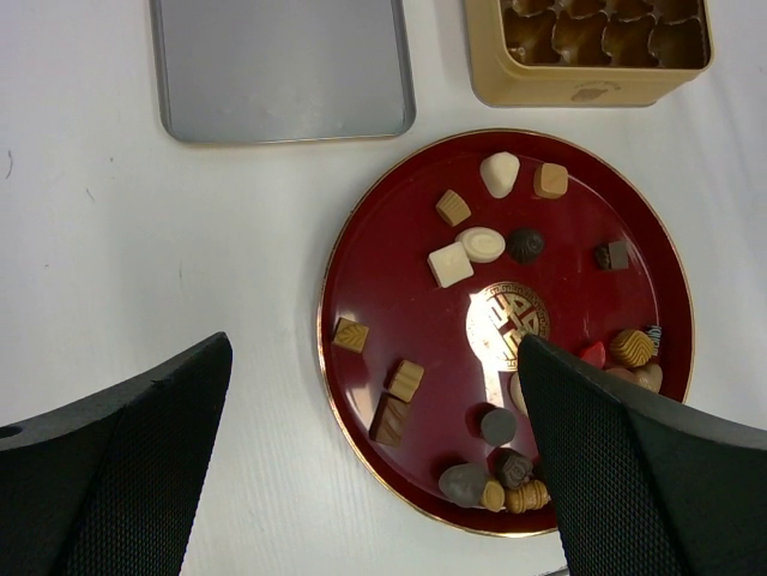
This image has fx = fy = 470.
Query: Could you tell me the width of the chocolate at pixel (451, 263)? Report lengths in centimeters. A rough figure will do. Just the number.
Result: 3
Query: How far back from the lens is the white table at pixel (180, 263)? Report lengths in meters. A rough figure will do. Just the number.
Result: 0.33
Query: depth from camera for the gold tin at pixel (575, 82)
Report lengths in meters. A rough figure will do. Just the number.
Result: 0.35
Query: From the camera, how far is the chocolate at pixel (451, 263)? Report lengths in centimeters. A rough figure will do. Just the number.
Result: 35
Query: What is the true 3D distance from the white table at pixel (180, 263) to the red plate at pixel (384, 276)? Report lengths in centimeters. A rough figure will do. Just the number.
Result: 14
